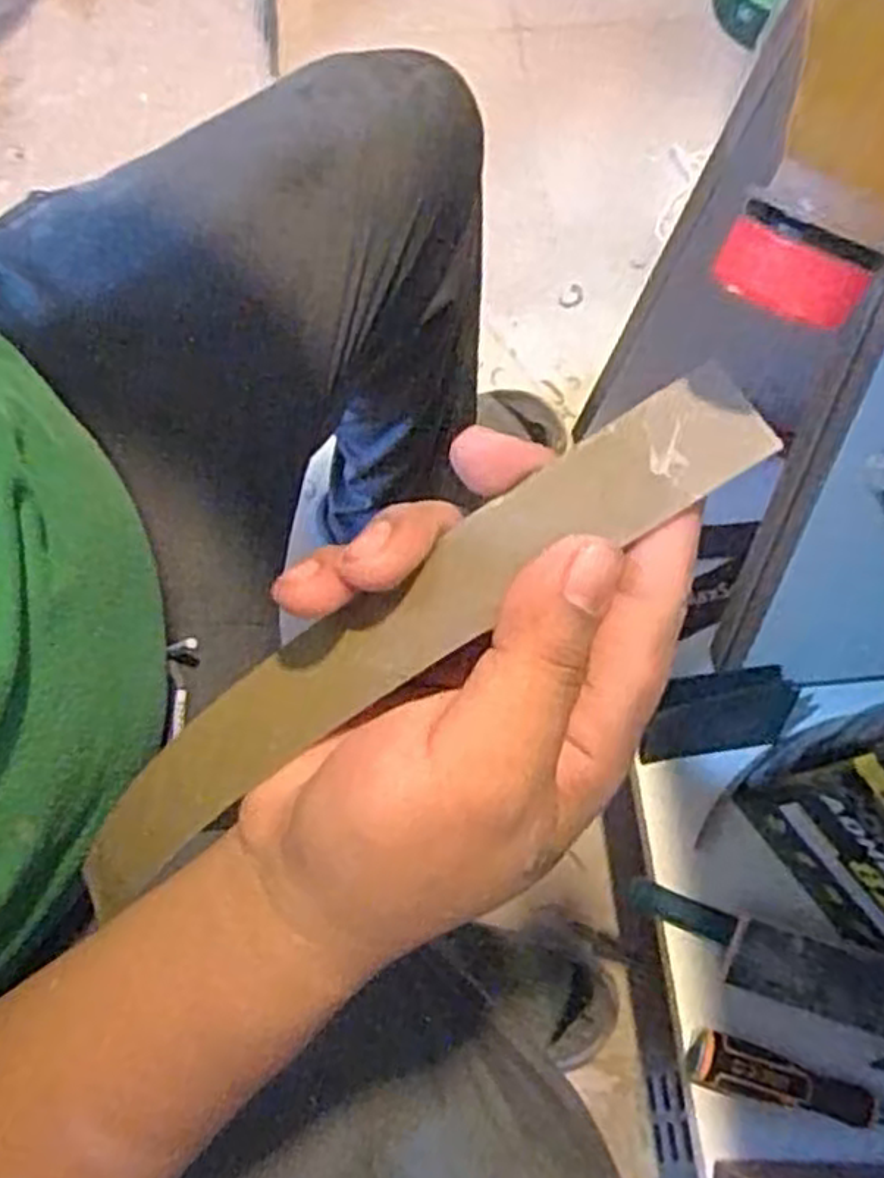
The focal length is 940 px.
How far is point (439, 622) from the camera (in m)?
0.245
